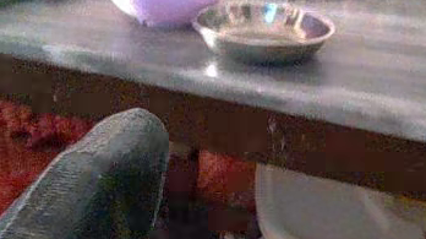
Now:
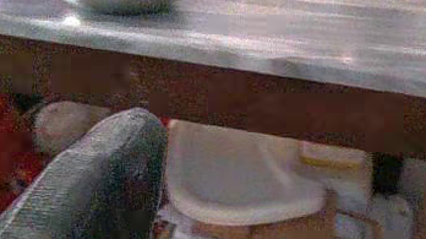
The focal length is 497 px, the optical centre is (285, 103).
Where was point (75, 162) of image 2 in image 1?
on the gripper
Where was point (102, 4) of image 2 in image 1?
[247, 55]
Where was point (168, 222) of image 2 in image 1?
out of view
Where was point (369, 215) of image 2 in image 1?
out of view
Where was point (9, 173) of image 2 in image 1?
hidden
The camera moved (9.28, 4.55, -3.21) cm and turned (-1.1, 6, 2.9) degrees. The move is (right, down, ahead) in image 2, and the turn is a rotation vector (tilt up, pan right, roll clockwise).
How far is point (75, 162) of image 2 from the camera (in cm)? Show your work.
Same point in image 1: it moves with the camera, so can't triangulate
Estimated depth ~ 7.3 cm
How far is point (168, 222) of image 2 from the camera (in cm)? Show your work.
Same point in image 1: out of view, so can't triangulate
Estimated depth ~ 91.5 cm
